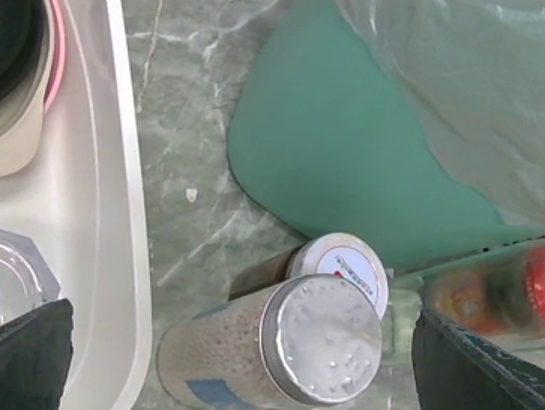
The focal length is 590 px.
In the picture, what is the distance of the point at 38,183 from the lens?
35.1 cm

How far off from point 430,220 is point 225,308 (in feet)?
0.432

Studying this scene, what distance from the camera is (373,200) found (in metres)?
0.353

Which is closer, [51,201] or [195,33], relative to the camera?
[51,201]

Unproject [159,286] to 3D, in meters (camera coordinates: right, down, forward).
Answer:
(-0.073, 0.053, 0.376)

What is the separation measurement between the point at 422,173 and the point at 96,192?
0.180m

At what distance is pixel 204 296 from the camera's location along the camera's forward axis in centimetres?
39.0

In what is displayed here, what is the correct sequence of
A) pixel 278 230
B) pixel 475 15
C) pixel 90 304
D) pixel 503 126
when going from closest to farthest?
pixel 475 15, pixel 503 126, pixel 90 304, pixel 278 230

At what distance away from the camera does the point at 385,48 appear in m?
0.267

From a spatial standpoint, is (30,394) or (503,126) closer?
(30,394)

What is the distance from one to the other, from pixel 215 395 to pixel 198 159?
176 millimetres

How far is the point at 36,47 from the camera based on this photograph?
0.339m

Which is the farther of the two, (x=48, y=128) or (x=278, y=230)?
(x=278, y=230)

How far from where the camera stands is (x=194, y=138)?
1.383ft

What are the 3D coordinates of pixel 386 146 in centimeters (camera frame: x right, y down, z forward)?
(5.9, -3.0, 31.1)

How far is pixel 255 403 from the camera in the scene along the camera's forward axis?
0.275 meters

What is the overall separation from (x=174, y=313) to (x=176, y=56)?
186mm

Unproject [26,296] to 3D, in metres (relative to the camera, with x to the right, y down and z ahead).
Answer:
(-0.108, 0.040, 0.252)

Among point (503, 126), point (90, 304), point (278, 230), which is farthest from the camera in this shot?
point (278, 230)

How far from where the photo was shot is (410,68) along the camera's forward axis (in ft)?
0.856

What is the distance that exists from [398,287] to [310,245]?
0.117 metres

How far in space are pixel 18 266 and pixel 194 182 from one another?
0.173 meters

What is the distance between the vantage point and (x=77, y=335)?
0.327 m
